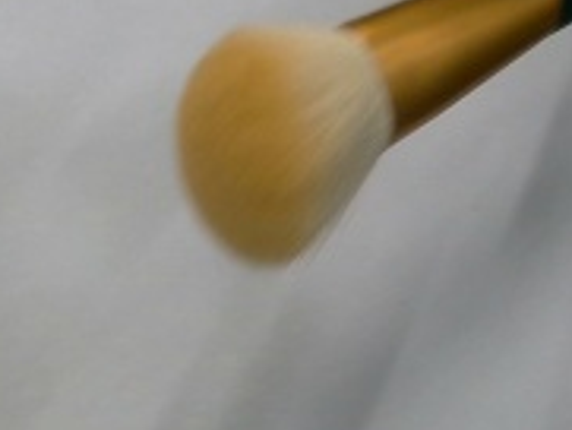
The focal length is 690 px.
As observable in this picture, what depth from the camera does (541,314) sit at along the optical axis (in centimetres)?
19.3

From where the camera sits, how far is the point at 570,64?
0.24m

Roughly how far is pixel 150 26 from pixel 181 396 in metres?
0.12

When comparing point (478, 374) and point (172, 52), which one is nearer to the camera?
point (478, 374)

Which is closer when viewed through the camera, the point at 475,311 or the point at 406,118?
the point at 406,118

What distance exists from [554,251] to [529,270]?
11 mm

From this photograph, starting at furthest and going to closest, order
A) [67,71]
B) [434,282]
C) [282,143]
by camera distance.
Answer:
[67,71]
[434,282]
[282,143]

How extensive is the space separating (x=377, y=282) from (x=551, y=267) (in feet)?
0.17

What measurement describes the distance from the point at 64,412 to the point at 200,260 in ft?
0.18

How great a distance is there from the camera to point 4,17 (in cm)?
22.6

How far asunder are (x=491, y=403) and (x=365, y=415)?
34 millimetres

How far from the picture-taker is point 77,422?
166mm

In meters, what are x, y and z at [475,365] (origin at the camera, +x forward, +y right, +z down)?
(0.184, 0.050, 0.040)

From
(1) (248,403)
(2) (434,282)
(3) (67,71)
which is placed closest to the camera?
(1) (248,403)

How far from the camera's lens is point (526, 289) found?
7.74 inches

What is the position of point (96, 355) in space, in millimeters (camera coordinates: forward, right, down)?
(174, -49, 37)

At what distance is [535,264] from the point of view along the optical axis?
7.92 inches

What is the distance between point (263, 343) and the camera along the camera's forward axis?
0.18 meters

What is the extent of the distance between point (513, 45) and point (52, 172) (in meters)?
0.13

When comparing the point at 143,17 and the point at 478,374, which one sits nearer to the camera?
the point at 478,374

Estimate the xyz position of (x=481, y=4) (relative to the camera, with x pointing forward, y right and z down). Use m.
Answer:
(0.126, 0.035, -0.038)

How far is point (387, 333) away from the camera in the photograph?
0.609ft

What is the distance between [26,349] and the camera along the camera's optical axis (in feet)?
0.57
